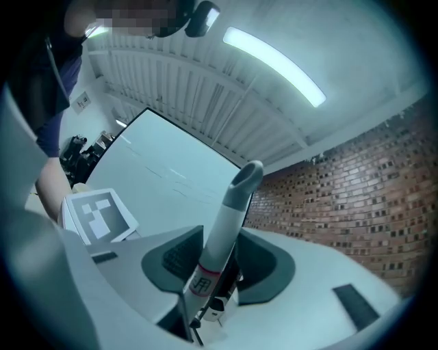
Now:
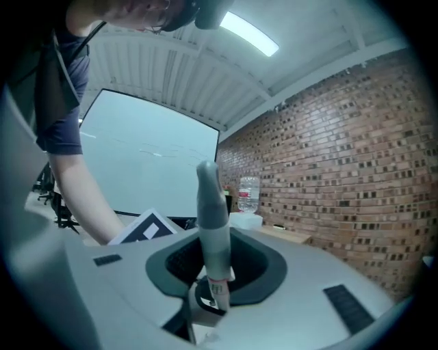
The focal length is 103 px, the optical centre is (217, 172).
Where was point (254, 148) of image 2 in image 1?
[285, 199]
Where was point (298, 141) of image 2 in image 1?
[333, 201]
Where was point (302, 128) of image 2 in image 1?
[340, 187]
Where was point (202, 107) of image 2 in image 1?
[238, 144]
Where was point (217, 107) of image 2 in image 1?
[251, 147]
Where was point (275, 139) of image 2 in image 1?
[309, 194]
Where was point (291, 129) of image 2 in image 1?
[328, 186]
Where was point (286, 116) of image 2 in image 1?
[324, 171]
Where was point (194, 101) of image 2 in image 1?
[231, 137]
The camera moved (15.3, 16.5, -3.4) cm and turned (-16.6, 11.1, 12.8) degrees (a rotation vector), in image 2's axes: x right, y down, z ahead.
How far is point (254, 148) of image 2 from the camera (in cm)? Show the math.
Same point in image 1: (285, 199)
Lens distortion: too large to triangulate
Depth by eye ≈ 163.9 cm
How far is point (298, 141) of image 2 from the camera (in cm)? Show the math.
Same point in image 1: (333, 201)
Lens distortion: too large to triangulate
Depth by eye ≈ 100.7 cm
